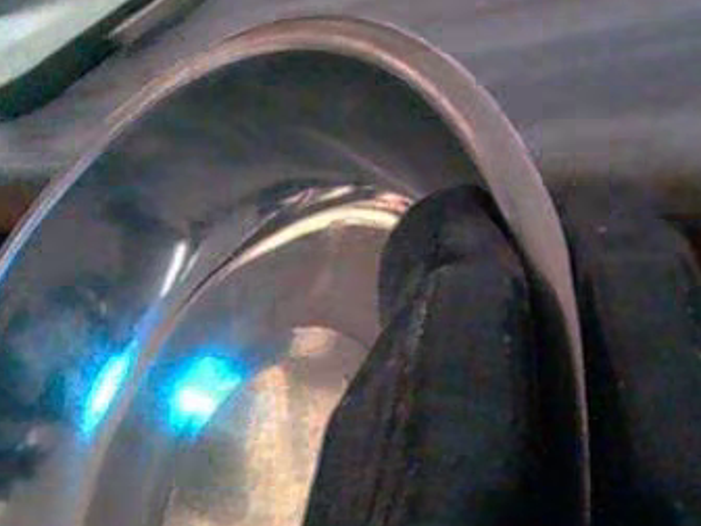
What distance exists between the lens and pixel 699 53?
26.6 centimetres

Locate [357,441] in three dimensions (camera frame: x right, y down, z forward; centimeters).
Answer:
(0.1, 1.3, 6.5)

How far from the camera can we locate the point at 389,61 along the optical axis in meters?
0.113

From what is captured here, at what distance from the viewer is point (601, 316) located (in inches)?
2.76

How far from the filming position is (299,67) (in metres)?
0.140

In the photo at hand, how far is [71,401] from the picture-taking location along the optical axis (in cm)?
20.0

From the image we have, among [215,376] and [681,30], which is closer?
[215,376]

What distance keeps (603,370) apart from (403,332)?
1.7 centimetres

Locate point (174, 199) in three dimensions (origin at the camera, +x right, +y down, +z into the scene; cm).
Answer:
(-3.7, -1.4, 18.5)

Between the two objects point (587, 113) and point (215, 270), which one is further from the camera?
point (587, 113)

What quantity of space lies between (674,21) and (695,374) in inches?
10.35

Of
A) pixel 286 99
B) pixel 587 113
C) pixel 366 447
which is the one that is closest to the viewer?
pixel 366 447

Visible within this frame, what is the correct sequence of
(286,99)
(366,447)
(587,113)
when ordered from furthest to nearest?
(587,113) → (286,99) → (366,447)

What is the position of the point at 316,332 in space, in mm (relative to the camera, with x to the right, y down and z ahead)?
(-6, 13, 164)

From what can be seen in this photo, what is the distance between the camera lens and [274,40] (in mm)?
141

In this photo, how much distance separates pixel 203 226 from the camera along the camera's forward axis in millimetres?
186

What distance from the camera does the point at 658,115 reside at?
250 millimetres

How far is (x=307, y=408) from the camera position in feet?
0.525

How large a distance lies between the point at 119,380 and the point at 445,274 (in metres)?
0.139

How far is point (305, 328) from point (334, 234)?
0.062 feet

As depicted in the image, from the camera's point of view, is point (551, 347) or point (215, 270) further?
point (215, 270)

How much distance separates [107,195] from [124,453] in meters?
0.055

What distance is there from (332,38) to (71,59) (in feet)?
1.430
